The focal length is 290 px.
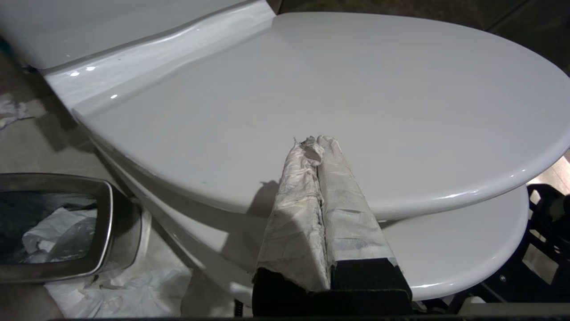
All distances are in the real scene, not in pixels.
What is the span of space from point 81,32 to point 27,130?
604mm

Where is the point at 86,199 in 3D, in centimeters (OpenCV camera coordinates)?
(-42.4, 7.9, 60.4)

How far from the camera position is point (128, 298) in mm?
754

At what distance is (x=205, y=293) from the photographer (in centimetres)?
80.9

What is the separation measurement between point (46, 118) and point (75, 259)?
53.1cm

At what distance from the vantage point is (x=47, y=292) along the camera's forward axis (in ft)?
2.30

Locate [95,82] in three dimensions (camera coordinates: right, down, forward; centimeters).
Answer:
(-29.3, -12.2, 43.9)

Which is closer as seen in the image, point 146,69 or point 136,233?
point 146,69

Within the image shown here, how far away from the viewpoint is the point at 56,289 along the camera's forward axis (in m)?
0.70

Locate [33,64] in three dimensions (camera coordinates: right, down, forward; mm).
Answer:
(-353, -135, 398)

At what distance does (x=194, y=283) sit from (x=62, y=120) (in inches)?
23.60

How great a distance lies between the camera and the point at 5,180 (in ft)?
1.70

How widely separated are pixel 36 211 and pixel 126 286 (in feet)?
0.97

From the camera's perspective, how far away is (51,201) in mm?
601

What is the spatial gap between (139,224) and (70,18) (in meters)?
0.54

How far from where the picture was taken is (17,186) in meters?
0.53

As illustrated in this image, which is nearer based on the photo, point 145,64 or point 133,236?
point 145,64

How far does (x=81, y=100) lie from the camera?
17.10 inches

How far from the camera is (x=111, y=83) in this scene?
1.468ft

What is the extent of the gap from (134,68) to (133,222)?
1.401 feet
